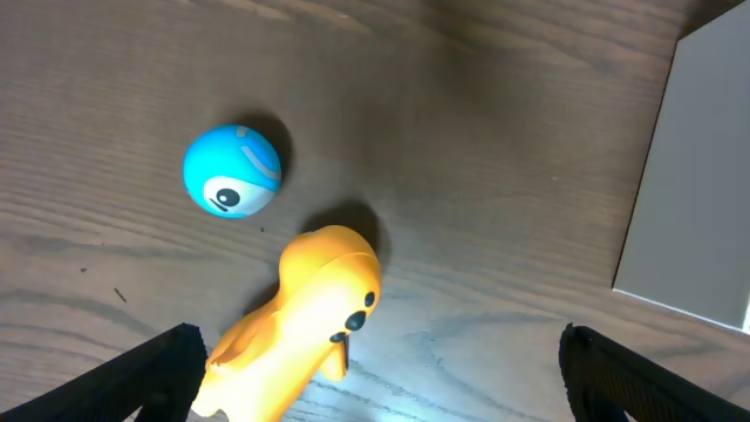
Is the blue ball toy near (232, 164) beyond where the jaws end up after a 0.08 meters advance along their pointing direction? Yes
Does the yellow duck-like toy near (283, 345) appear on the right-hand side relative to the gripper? No
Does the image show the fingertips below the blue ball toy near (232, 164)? Yes
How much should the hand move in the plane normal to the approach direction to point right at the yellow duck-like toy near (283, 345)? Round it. 0.05 meters left, 0.09 meters down
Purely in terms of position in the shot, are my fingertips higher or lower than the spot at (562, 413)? Higher
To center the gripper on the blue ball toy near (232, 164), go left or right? Left
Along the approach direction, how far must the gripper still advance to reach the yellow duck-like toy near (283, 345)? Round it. Roughly 0.09 meters
